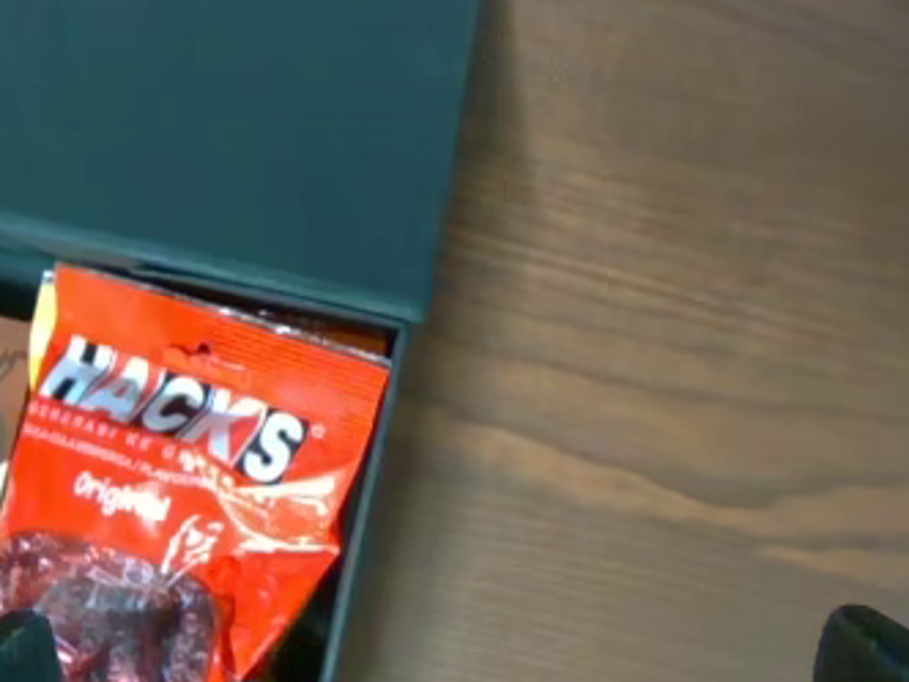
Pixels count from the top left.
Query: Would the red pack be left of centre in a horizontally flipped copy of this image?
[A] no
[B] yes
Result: A
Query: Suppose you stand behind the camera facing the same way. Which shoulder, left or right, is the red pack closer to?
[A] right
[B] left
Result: B
